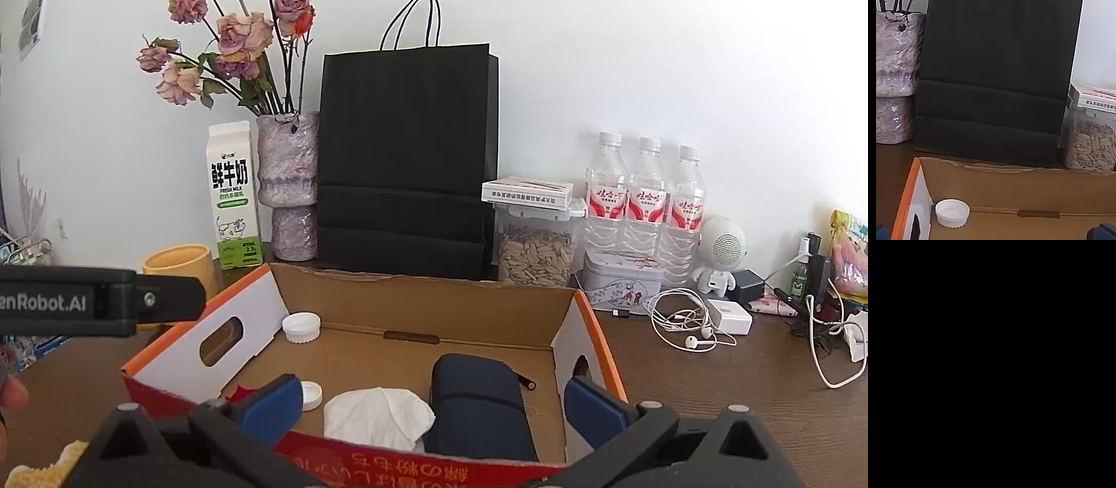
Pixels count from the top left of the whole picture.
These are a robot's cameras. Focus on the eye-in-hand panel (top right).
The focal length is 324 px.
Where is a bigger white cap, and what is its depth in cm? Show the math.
Location: (952, 213)
Edges: (934, 210), (968, 216)
Size in pixels = sqrt((968 - 934)^2 + (216 - 210)^2) = 35 px
Physical size ≈ 4.1 cm
Depth = focal length * physical size / size in pixels = 324 * 4.1 / 35 = 38.0 cm
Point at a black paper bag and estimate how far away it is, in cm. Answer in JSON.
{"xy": [998, 66], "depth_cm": 51.7}
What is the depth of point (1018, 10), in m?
0.485
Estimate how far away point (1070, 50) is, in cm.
49.3
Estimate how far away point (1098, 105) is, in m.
0.469
